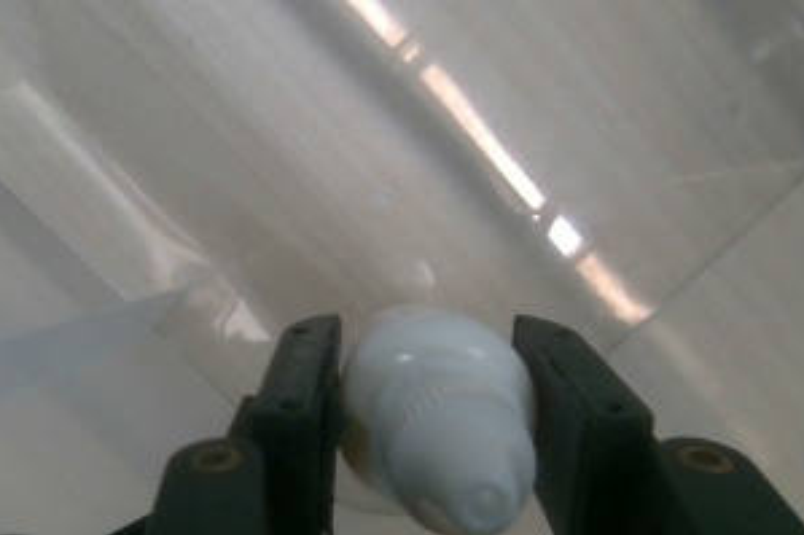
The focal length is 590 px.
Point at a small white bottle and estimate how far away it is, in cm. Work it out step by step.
Location: (436, 377)
Edge pixels: (353, 422), (531, 422)
Span in the image = 531 - 353 = 178 px
Real span ≈ 2.5 cm
Depth = focal length * real span / span in the image = 590 * 2.5 / 178 = 8.3 cm
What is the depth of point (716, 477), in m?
0.065
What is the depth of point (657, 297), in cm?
15.8
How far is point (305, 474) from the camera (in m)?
0.074
